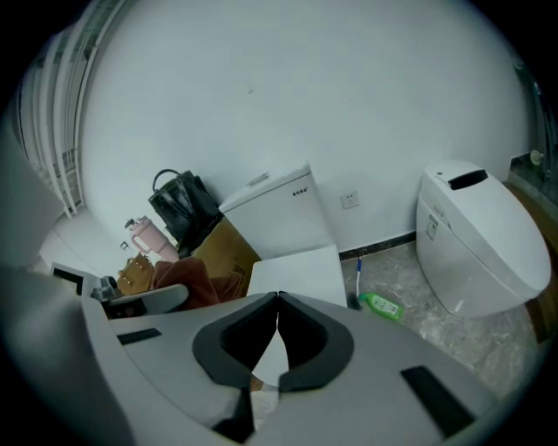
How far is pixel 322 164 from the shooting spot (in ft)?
1.69

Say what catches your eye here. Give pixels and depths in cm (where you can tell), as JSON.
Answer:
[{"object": "toilet", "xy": [292, 221], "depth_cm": 45.3}, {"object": "marbled floor", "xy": [452, 335]}, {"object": "white wall", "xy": [287, 88]}, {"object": "green bottle", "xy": [382, 305], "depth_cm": 49.3}]

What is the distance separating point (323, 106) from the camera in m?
0.38

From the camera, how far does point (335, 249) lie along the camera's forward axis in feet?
1.43

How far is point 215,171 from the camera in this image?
59.1cm

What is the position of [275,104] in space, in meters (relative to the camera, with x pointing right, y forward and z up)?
(-0.015, 0.394, 0.466)

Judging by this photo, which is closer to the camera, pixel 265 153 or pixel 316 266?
pixel 316 266

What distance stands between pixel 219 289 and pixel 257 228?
1.075 feet

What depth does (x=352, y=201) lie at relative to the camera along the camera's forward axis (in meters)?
0.59

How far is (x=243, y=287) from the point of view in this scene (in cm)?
60.1

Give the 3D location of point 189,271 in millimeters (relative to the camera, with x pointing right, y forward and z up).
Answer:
(-126, 158, -63)

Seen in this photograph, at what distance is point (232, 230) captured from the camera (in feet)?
2.12

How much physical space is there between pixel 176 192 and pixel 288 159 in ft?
1.65

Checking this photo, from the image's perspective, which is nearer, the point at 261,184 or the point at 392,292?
the point at 261,184

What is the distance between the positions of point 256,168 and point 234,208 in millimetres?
232

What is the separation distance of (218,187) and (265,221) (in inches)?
14.76

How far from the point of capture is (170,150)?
20.94 inches
